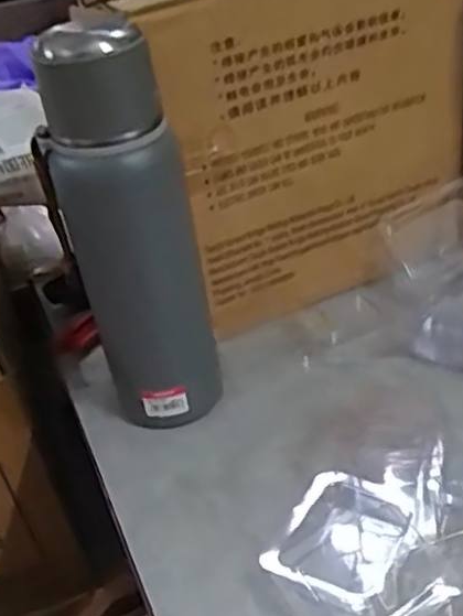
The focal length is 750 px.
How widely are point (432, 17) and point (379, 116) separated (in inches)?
3.19

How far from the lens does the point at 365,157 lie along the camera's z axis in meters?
0.640

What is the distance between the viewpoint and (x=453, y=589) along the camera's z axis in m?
0.408

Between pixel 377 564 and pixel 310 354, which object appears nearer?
pixel 377 564

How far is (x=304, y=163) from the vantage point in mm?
617

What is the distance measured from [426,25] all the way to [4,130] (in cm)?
37.0

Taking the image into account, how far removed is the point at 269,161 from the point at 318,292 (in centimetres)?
14.1

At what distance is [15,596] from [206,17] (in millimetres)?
631

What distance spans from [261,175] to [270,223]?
1.72 inches

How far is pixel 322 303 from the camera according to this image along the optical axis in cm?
69.1

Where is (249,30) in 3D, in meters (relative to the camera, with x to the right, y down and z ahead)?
(0.013, -0.190, 0.543)

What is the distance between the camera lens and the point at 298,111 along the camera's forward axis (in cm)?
59.3

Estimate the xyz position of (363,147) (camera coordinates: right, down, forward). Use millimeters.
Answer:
(109, -131, 633)

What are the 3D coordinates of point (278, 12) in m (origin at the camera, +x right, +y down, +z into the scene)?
(0.033, -0.204, 0.548)

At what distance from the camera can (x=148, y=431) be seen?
0.573 metres

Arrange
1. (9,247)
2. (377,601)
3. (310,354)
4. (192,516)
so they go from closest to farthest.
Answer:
(377,601), (192,516), (310,354), (9,247)

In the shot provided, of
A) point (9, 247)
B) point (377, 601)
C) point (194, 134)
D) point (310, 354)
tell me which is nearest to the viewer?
point (377, 601)

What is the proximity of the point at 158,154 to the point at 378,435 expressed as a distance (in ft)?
0.785

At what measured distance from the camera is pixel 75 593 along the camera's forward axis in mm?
842

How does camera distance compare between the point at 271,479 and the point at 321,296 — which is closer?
the point at 271,479

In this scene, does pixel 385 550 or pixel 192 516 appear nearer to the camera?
pixel 385 550

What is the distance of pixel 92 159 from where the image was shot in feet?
1.493

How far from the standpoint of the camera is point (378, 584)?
1.373ft
